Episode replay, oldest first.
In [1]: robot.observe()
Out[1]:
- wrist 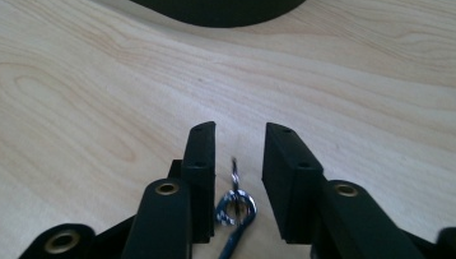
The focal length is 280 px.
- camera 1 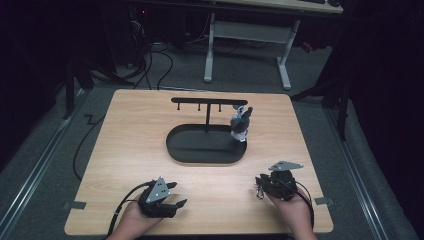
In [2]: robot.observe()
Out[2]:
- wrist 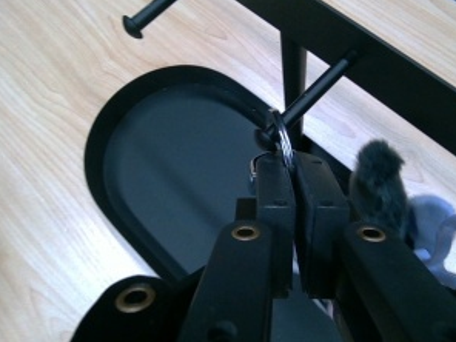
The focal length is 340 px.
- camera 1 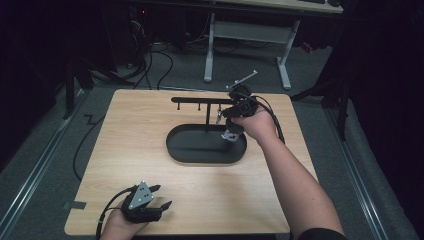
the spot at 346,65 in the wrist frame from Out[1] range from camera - 171 mm
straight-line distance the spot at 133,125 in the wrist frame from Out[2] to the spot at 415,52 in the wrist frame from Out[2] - 274 mm
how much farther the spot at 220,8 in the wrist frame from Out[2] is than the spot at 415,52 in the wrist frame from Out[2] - 51 mm
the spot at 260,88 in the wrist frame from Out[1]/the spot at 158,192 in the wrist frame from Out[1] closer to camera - the spot at 158,192 in the wrist frame from Out[1]
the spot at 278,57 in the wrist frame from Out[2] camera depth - 320 mm
